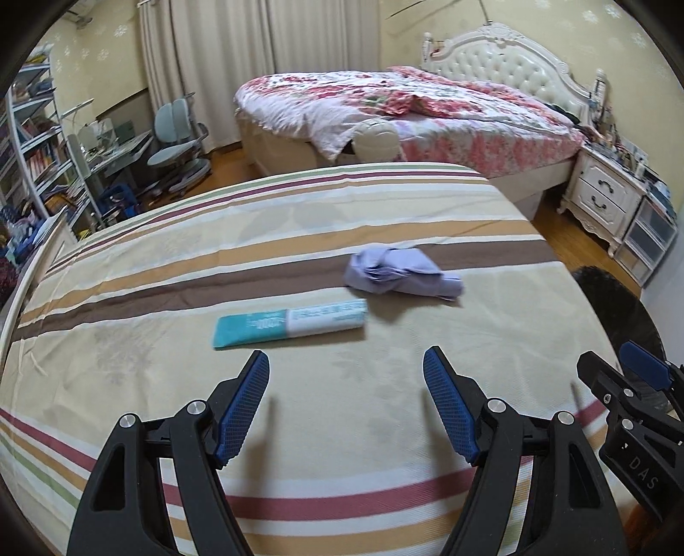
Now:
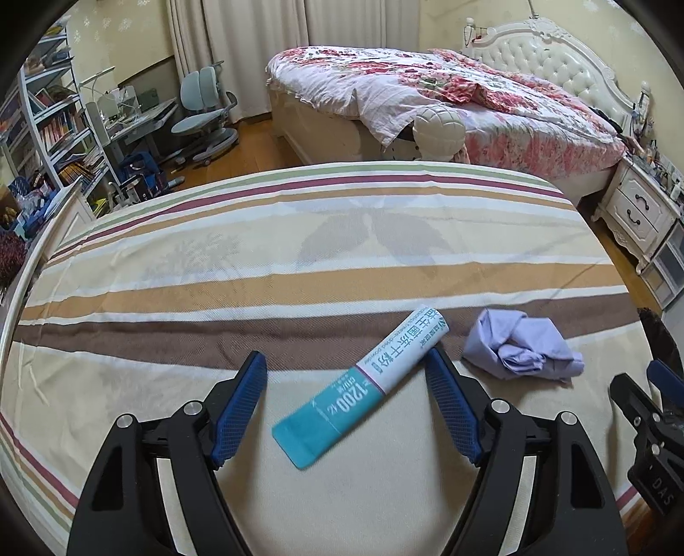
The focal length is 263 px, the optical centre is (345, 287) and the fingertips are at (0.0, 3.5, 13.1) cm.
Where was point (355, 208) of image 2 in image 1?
[282, 204]
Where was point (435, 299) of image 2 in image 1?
[329, 251]
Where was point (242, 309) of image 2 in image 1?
[198, 272]
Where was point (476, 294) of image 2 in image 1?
[362, 245]
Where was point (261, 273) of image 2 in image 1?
[213, 251]
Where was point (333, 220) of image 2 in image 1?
[265, 213]
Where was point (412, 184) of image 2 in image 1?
[330, 183]
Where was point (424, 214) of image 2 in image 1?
[333, 201]
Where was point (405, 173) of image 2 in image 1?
[326, 176]
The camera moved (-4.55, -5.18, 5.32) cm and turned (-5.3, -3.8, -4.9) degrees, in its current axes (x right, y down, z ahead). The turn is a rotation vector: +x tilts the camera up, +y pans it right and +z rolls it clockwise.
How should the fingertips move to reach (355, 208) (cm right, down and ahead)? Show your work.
In image 1: (282, 204)
Lens distortion: too large to triangulate
Depth ~ 19.0 cm
Right of the camera ~ 0.8 cm
Down from the camera ~ -5.9 cm
From the fingertips = (right, down, depth) - fingertips = (0.8, -5.9, 19.0) - (0.0, 3.5, 13.1) = (0.8, -9.4, 5.9) cm
If I closed now, would that point be between the fingertips? no
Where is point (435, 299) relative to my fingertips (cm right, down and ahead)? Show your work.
In image 1: (329, 251)
Lens distortion: small
Without the rotation = (329, 251) rotated by (5.3, 3.8, 4.9) degrees = (351, 225)
Disparity in x = 351 - 435 = -84 px
Pixels from centre = 351 - 345 = 6 px
Depth = (focal length * move right - pixels from centre * move ahead) / disparity = (263 * (-4.55) - 6 * 5.32) / (-84) = (-1196.65 - 31.92) / (-84) = -1228.57 / (-84) = 14.6 cm
Right of the camera ~ 5.2 cm
Down from the camera ~ 0.7 cm
From the fingertips = (right, down, depth) - fingertips = (5.2, 0.7, 14.6) - (0.0, 3.5, 13.1) = (5.2, -2.8, 1.5) cm
If I closed now, would that point be between the fingertips? no
